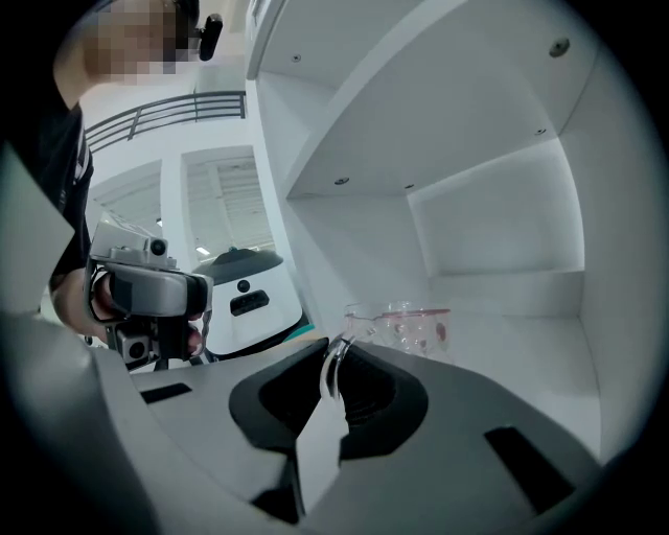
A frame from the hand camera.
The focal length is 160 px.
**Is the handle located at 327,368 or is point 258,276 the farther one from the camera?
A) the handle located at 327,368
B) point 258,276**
B)

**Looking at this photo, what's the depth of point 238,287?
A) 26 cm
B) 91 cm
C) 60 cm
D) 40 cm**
C)

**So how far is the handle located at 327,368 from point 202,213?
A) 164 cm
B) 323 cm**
B)

